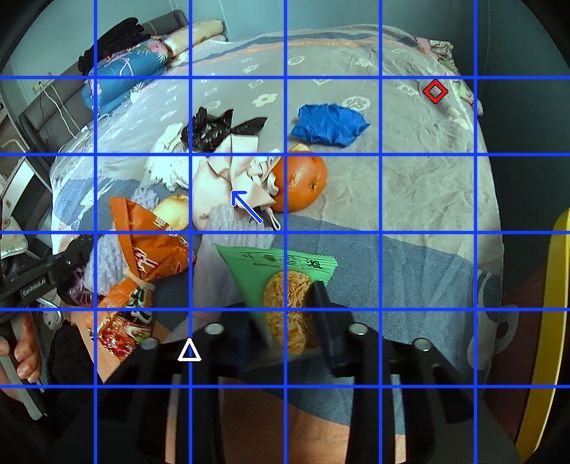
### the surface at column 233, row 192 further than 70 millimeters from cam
Yes

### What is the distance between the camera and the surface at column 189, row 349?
63 millimeters

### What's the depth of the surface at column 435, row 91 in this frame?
240 millimeters

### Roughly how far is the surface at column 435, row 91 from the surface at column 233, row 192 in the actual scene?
356 millimeters

